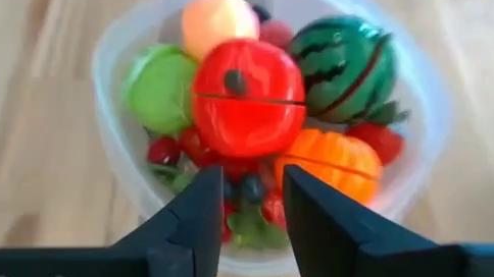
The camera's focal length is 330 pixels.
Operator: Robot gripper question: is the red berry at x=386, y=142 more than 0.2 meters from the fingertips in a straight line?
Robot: No.
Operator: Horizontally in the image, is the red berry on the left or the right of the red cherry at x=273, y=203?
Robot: Right.
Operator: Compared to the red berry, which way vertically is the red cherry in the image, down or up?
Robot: Down.
